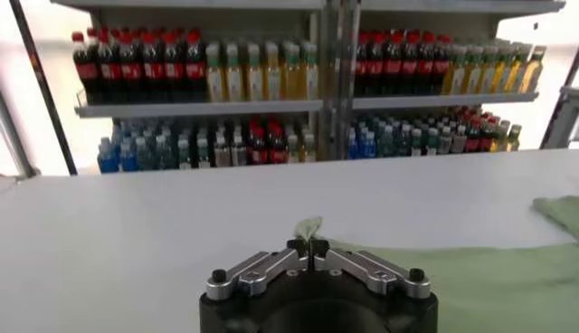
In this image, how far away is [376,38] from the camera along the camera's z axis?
3.729 ft

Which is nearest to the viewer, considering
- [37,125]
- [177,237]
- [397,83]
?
[177,237]

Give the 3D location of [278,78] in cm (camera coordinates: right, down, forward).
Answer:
(-4.2, -34.5, 110.8)

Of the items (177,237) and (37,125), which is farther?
(37,125)

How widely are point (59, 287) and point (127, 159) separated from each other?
3.191ft

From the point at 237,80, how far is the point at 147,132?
424mm

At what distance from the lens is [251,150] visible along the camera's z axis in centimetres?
121.0

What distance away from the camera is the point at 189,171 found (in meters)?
0.449

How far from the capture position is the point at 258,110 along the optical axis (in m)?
1.128

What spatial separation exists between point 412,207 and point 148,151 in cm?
103.7

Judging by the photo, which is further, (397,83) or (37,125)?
(37,125)

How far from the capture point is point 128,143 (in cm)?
114.2

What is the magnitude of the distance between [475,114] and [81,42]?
165.2 centimetres

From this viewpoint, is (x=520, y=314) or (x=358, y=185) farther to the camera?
(x=358, y=185)

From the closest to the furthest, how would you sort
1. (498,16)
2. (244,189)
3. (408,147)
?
(244,189)
(408,147)
(498,16)

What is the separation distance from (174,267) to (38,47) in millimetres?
1729

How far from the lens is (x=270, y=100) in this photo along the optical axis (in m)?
1.140

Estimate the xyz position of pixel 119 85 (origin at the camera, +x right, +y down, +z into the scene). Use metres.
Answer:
(-0.597, -0.301, 1.041)

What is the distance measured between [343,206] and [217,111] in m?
0.840

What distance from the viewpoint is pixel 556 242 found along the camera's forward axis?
12.72 inches

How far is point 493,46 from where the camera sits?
4.001ft

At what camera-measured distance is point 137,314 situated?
0.237m

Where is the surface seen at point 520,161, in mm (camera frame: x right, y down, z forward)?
(394, -17, 504)
